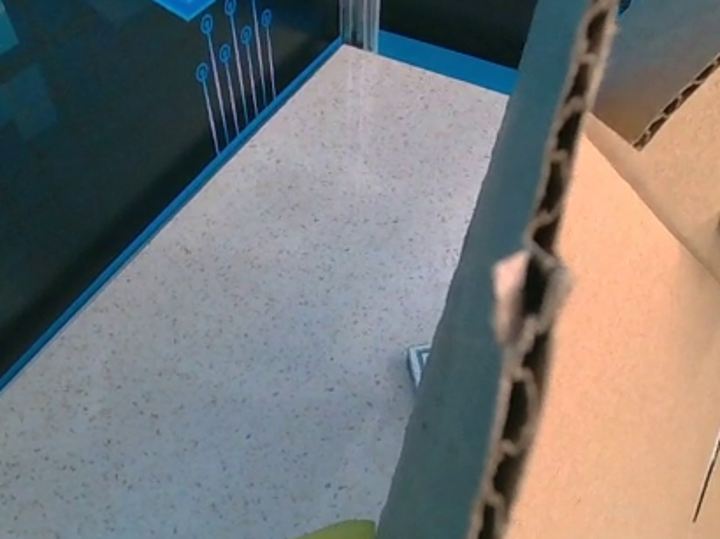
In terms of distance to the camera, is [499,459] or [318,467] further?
[318,467]

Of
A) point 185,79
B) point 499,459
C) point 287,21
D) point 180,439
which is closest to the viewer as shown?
point 499,459

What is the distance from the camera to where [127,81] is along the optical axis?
1.833 feet

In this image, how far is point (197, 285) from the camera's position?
0.588m

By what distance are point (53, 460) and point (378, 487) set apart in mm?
231

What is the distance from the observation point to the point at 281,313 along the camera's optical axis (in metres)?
0.570

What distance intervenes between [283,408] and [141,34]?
1.040 ft

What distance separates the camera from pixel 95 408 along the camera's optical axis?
1.666 feet

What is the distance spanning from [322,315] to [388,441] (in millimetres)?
127

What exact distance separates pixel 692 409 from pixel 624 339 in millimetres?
88

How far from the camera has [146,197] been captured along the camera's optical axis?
632mm

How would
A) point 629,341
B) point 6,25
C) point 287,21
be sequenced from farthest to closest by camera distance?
point 287,21 → point 6,25 → point 629,341

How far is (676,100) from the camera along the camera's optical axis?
0.180 metres

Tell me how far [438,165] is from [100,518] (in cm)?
44.5

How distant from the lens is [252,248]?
0.617 meters

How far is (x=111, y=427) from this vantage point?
0.498 meters

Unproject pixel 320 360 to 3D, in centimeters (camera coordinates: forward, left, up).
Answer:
(54.1, 3.1, -7.3)

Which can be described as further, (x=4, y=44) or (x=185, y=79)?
(x=185, y=79)

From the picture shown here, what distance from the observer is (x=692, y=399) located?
0.280 metres

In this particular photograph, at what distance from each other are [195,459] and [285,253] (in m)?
0.205

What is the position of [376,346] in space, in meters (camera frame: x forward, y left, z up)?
(0.551, -0.013, -0.063)

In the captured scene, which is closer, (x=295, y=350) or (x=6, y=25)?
(x=6, y=25)

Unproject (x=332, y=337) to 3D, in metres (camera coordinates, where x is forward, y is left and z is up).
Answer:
(0.555, 0.022, -0.056)
